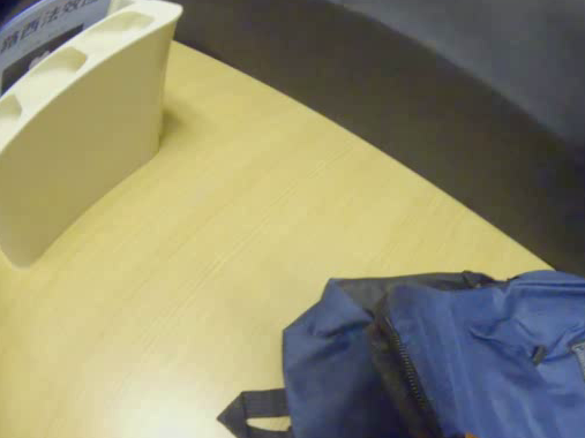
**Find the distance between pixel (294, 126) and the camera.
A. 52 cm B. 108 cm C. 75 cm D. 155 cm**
A

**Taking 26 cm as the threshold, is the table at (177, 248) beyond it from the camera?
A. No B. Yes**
B

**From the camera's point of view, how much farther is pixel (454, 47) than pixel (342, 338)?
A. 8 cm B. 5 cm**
B

